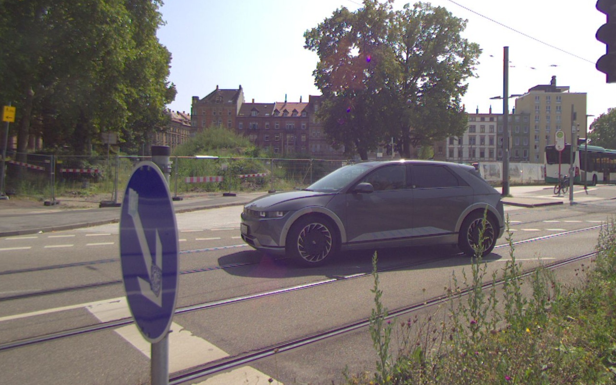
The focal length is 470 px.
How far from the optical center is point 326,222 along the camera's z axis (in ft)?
23.1

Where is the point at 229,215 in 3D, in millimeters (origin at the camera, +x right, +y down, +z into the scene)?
(-2273, 628, 13836)

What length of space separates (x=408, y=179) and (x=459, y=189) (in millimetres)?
864

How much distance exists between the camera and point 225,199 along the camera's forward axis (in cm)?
1969

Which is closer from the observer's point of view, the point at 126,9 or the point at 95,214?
the point at 126,9

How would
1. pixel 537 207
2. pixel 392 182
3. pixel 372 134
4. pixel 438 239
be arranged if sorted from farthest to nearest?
pixel 372 134 > pixel 537 207 > pixel 438 239 > pixel 392 182

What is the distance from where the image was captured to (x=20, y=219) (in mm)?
12249

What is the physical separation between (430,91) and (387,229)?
4617 centimetres

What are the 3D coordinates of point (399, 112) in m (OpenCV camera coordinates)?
(11.14, -9.26, 56.00)

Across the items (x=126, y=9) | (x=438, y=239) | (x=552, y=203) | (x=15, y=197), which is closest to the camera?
(x=126, y=9)

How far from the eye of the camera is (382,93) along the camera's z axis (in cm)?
4929

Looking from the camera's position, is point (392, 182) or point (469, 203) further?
point (469, 203)

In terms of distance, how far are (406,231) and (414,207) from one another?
398 millimetres

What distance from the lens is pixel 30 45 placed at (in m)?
25.1

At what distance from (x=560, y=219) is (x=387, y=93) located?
38110 millimetres

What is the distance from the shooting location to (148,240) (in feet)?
29.8

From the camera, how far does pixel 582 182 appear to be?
29.7m

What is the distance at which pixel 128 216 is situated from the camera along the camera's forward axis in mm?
14016

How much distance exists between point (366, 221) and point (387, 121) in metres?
47.3

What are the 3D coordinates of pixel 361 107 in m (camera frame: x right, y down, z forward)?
(5.99, -9.11, 51.55)

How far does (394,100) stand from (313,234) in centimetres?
5567

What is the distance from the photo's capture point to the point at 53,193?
2296cm

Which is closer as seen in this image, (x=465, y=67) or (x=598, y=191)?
(x=598, y=191)
